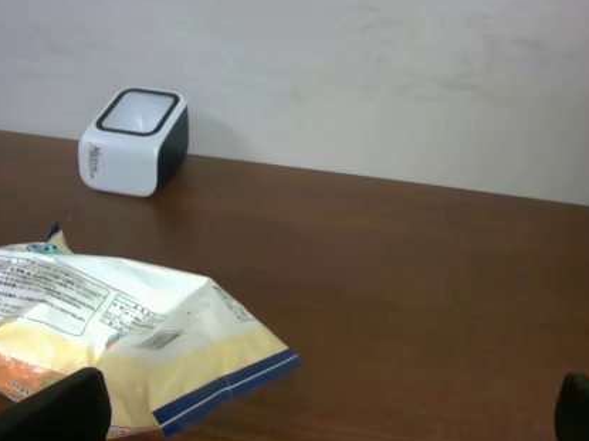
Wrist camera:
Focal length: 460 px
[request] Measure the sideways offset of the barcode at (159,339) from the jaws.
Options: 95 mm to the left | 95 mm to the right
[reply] 95 mm to the left
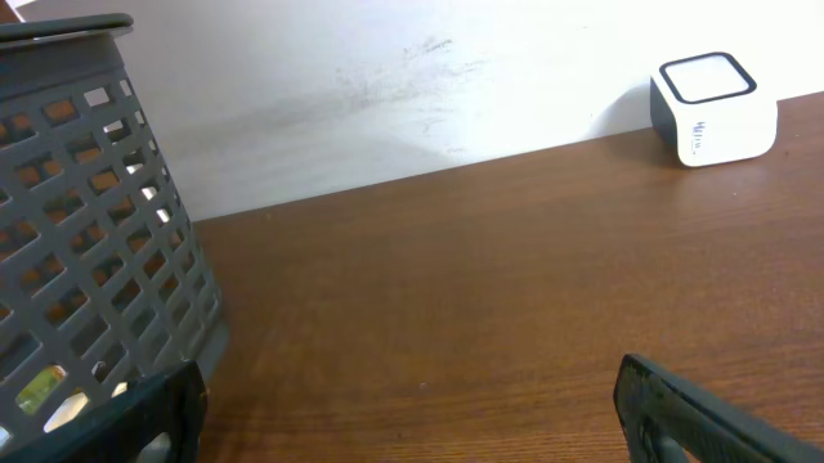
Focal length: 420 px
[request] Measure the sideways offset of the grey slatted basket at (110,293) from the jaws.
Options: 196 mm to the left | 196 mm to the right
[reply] 196 mm to the left
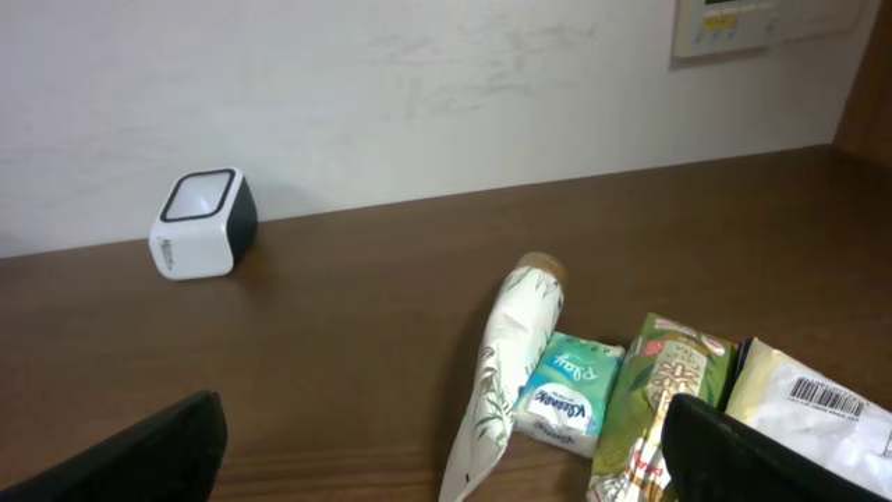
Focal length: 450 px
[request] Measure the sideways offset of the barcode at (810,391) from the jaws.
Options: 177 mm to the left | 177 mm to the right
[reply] 177 mm to the right
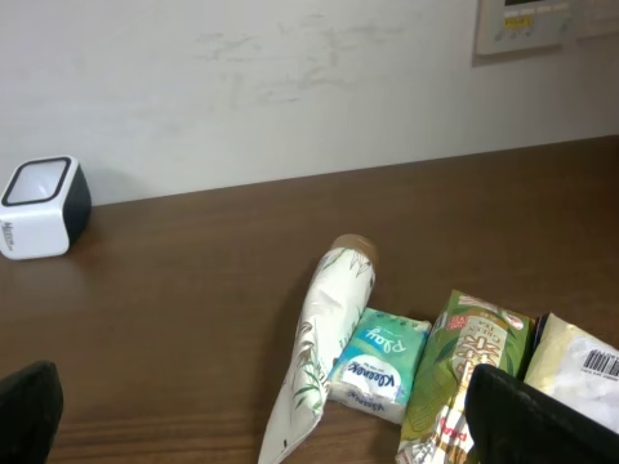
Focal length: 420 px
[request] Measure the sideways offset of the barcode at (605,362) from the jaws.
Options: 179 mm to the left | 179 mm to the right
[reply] 179 mm to the right
